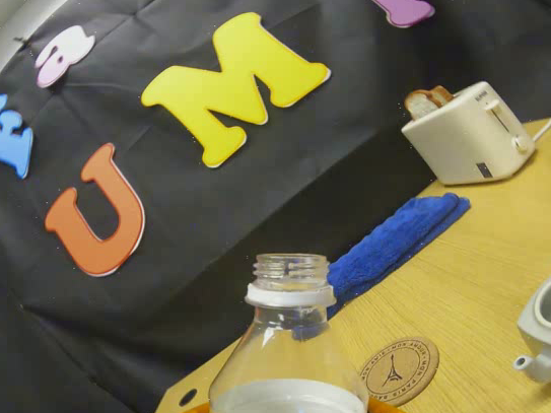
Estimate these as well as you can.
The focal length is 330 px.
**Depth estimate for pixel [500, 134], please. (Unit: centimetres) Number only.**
38.7

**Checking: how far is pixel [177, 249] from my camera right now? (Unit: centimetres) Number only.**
63.9

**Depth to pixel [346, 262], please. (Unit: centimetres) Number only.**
50.0

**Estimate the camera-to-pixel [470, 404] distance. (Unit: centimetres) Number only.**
14.3

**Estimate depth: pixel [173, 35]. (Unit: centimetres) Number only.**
63.1

